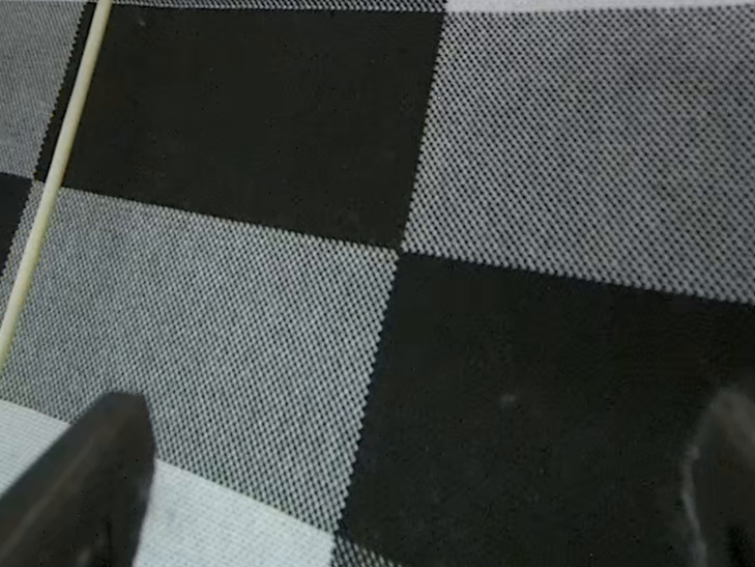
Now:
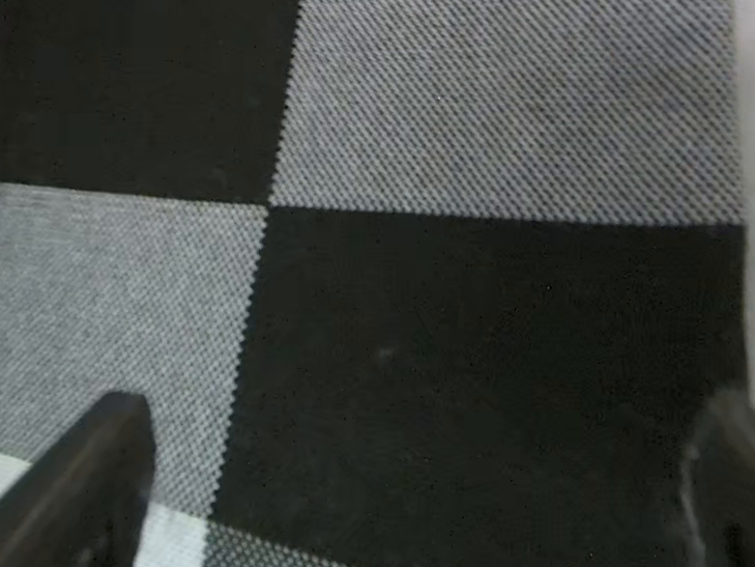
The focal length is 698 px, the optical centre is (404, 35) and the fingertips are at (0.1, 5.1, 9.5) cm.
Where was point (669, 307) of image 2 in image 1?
out of view
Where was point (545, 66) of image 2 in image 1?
[668, 148]
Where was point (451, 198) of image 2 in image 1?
[573, 261]
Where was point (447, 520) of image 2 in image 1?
[564, 562]
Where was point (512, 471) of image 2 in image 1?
[627, 522]
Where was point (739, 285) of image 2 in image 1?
out of view
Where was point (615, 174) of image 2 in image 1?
[733, 255]
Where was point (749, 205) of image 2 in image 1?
out of view
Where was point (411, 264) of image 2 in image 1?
[536, 319]
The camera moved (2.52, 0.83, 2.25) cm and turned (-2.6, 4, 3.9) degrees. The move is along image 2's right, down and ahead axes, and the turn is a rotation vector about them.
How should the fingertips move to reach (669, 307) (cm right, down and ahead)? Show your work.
Same point in image 1: out of view, so can't triangulate
Depth ≈ 15.3 cm
Right of the camera ≈ 5.8 cm
Down from the camera ≈ 5.6 cm
Offset = (right, down, depth) - fingertips = (5.8, 5.6, 15.3) - (0.1, 5.1, 9.5) = (5.7, 0.5, 5.8) cm
Is that point where the fingertips would close? no
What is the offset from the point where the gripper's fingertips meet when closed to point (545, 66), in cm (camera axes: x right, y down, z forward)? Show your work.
Same point in image 1: (668, 148)
Lens distortion: small
With the camera's turn undone = (668, 148) rotated by (2.6, -4, -3.9) degrees = (618, 97)
Parallax in x = 618 - 545 = 73 px
Pixels from centre = 618 - 404 = 214 px
Depth = (focal length × move right - pixels from centre × move ahead) / parallax = (698 × 2.52 - 214 × 2.25) / 73 = (1758.96 - 481.5) / 73 = 1277.46 / 73 = 17.5 cm
Right of the camera = (x - centre x) × depth / focal length = (545 - 404) × 17.5 / 698 = 3.5 cm
Down from the camera = (y - centre y) × depth / focal length = (66 - 35) × 17.5 / 698 = 0.8 cm
Offset = (right, down, depth) - fingertips = (3.5, 0.8, 17.5) - (0.1, 5.1, 9.5) = (3.4, -4.3, 8.0) cm
Is that point where the fingertips would close? no
